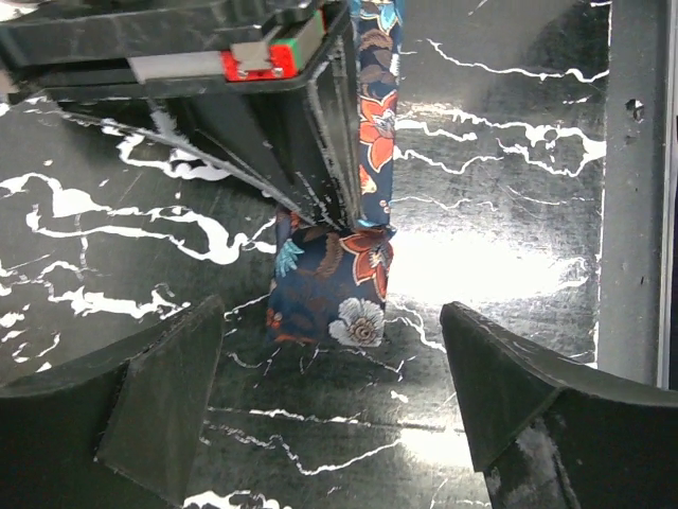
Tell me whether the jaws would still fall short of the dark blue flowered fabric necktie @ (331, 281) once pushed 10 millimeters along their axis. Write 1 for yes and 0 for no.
1

